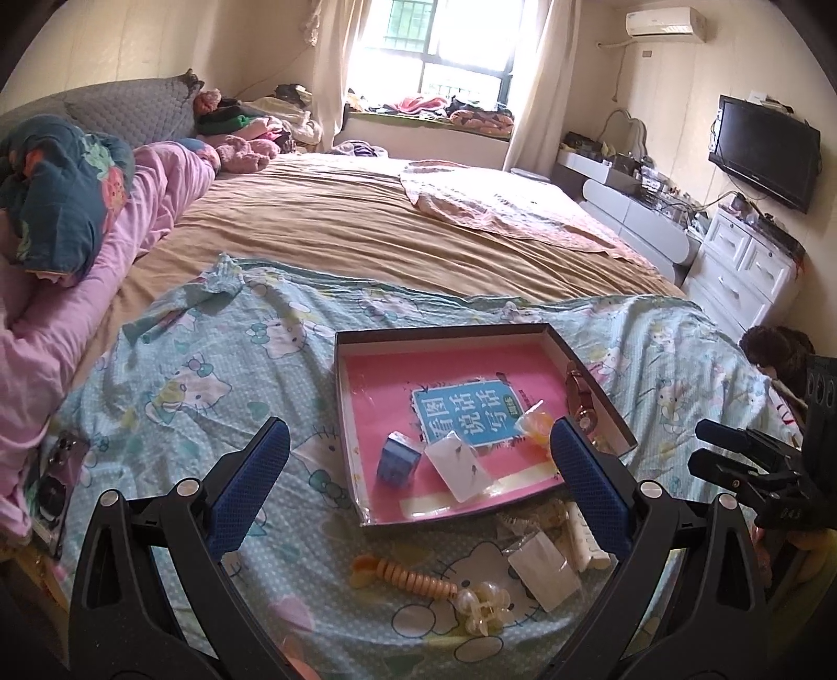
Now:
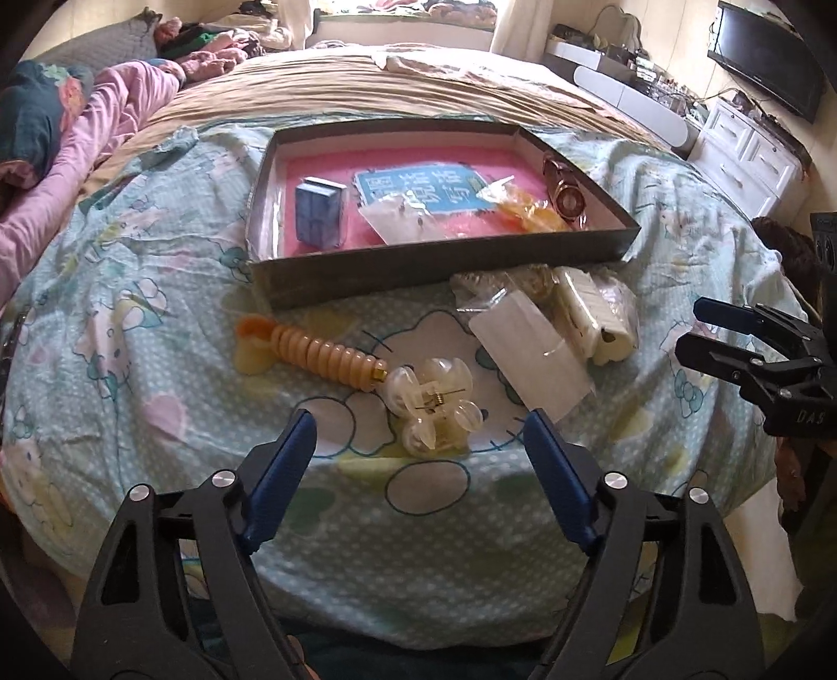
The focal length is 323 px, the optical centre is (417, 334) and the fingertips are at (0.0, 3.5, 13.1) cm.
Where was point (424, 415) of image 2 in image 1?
[482, 618]
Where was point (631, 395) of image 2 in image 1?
[608, 584]
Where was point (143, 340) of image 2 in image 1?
[254, 549]
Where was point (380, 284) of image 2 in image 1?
[445, 523]
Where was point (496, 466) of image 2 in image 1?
[518, 636]
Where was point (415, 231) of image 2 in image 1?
[470, 478]
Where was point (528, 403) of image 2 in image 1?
[539, 599]
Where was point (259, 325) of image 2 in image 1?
[368, 561]
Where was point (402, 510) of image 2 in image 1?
[463, 661]
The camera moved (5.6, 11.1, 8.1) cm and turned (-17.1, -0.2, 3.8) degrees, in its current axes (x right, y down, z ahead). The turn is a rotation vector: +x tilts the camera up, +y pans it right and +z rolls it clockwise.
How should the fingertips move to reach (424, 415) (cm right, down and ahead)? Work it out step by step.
Match in image 1: (482, 618)
Lens distortion: too large to triangulate
Depth by eye ≈ 13.0 cm
Right of the camera = (x − centre x) × depth / focal length = (424 − 417) × 13.0 / 323 = 0.3 cm
Down from the camera = (y − centre y) × depth / focal length = (415 − 334) × 13.0 / 323 = 3.3 cm
From the fingertips = (right, down, depth) − fingertips = (0.3, 3.3, 13.0) − (0.0, 3.5, 13.1) = (0.3, -0.2, -0.1) cm
Between the fingers? yes
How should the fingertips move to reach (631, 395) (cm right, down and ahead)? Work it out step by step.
Match in image 1: (608, 584)
Lens distortion: too large to triangulate
Depth by eye ≈ 15.8 cm
Right of the camera ≈ 12.6 cm
Down from the camera ≈ 3.6 cm
From the fingertips = (right, down, depth) − fingertips = (12.6, 3.6, 15.8) − (0.0, 3.5, 13.1) = (12.6, 0.1, 2.7) cm
Between the fingers? no
